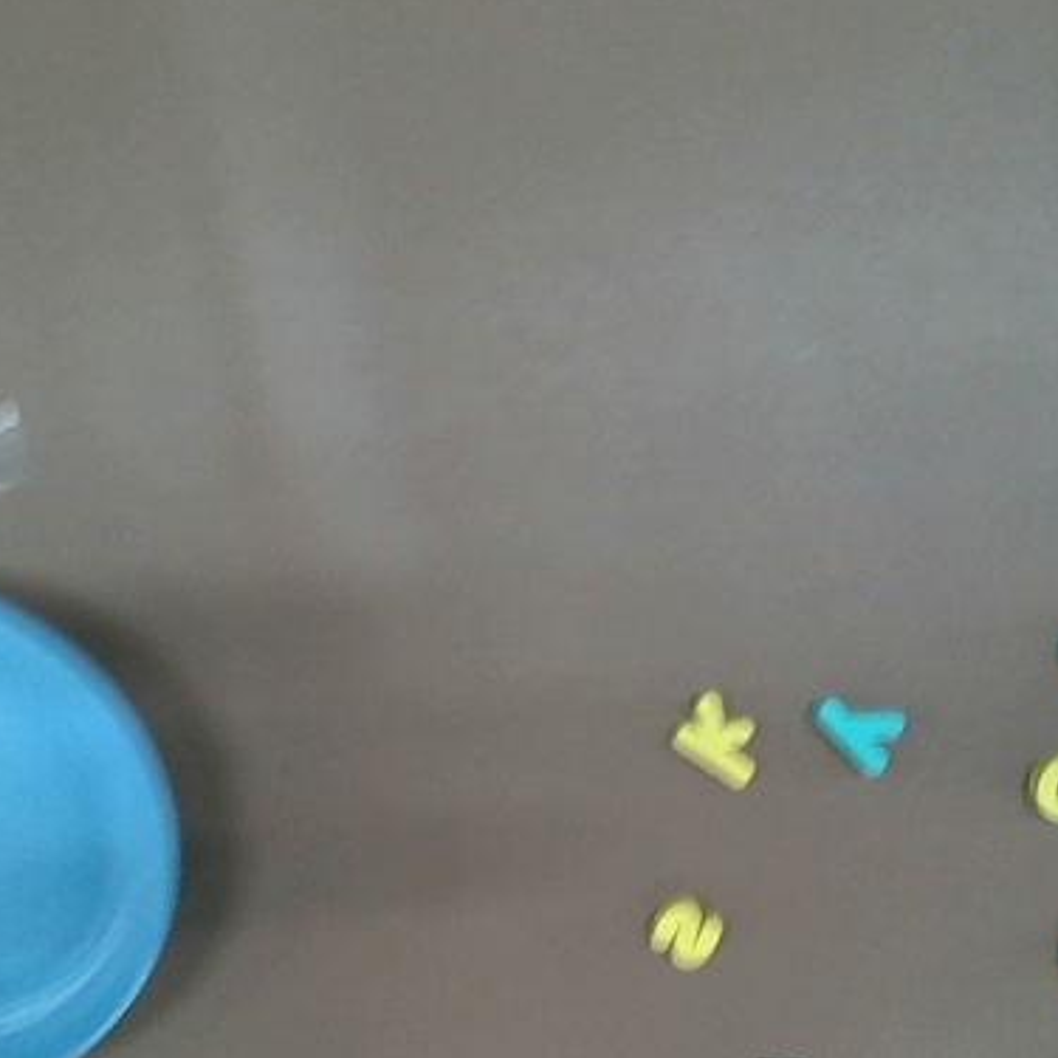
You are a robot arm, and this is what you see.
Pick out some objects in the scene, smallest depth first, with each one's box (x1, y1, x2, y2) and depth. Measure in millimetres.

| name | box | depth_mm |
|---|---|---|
| yellow letter | [671, 691, 756, 790] | 408 |
| blue letter | [813, 697, 906, 779] | 408 |
| yellow letter | [649, 897, 725, 971] | 422 |

